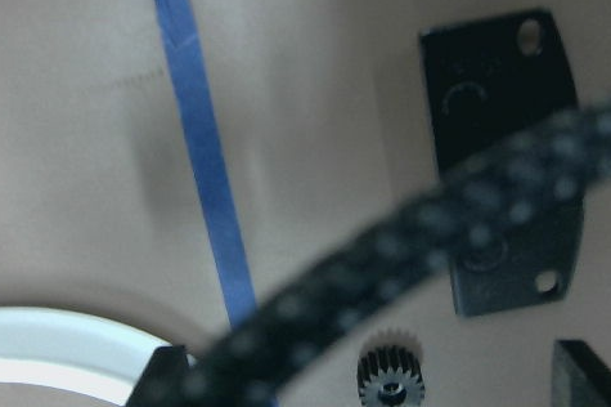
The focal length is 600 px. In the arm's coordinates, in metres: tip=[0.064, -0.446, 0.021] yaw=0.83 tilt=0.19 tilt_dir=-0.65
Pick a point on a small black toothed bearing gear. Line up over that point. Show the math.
Small black toothed bearing gear: at (389, 376)
Going straight down, the gripper lands at: (358, 303)
Gap right in the image ≈ 0.011 m
Gap up in the image ≈ -0.029 m
Image right, in the arm's axes = (cos(yaw), sin(yaw)) = (cos(0.83), sin(0.83)) = (0.675, 0.738)
Image up, in the arm's axes = (-sin(yaw), cos(yaw)) = (-0.738, 0.675)
Move = gap right × image right + gap up × image up = 0.011 × (0.675, 0.738) + (-0.029) × (-0.738, 0.675) = (0.029, -0.011) m
New position = tip + move = (0.064, -0.446) + (0.029, -0.011) = (0.093, -0.457) m
Length of the move = √(0.029² + (-0.011)²) = 0.031 m
Lined up before moving (within 0.02 m)? 0.031 ≥ 0.02, so no
